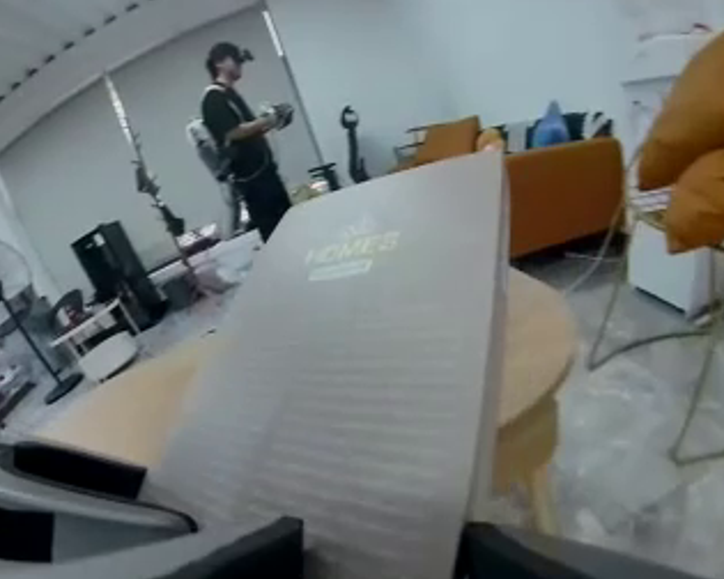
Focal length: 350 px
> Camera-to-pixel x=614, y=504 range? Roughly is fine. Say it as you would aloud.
Two feet
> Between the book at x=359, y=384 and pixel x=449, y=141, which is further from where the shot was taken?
Pixel x=449, y=141
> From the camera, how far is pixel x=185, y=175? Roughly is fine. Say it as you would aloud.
Thirteen feet
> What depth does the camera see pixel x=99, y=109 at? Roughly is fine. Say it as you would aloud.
Twelve feet
